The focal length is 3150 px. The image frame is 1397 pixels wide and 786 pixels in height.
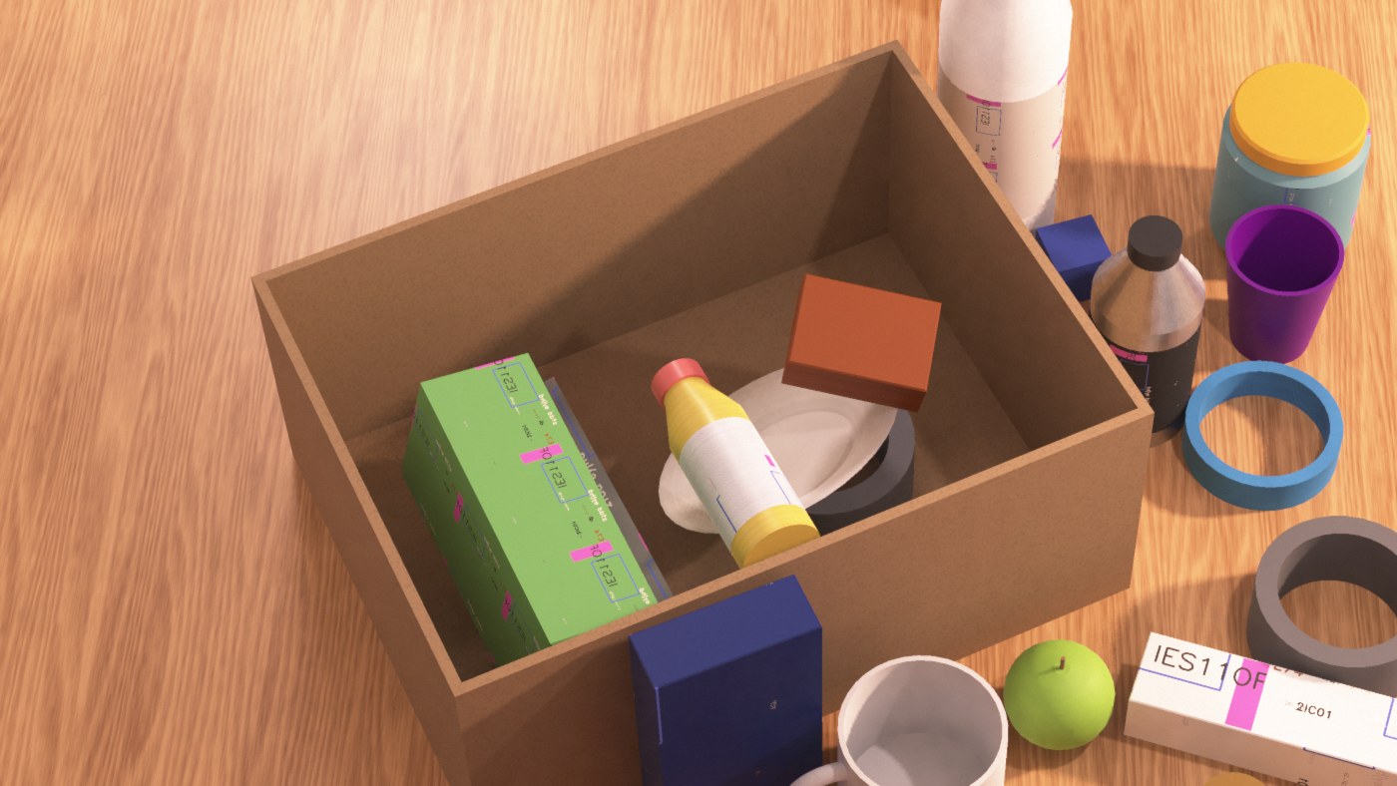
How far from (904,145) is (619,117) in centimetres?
23.8

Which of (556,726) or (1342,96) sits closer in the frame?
(556,726)

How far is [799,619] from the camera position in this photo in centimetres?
159.3

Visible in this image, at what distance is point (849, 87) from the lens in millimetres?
1833

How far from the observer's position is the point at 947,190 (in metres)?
1.824

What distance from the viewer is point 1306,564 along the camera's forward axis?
1.779 m

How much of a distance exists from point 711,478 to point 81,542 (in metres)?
0.407

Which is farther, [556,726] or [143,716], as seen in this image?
[143,716]

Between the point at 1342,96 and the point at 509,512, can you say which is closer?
the point at 509,512

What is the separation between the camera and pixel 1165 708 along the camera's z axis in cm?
170.7

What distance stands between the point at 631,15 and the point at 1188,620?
579 mm

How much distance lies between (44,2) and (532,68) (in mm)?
337

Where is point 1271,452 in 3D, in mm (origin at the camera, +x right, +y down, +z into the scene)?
(338, 35, 1853)

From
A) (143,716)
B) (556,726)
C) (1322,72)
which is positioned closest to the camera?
(556,726)

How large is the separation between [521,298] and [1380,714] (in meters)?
0.546

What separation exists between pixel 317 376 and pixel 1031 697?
452 mm

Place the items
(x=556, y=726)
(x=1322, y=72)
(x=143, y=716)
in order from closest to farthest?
(x=556, y=726), (x=143, y=716), (x=1322, y=72)

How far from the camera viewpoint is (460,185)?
199.7cm

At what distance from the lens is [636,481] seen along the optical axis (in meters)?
1.852

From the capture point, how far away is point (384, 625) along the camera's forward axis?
5.742 ft

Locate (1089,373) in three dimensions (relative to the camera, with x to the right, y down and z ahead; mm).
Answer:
(213, -11, 1715)

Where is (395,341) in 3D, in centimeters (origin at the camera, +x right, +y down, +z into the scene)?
(-17.6, -3.0, 182.6)

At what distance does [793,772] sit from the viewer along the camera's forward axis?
5.563ft
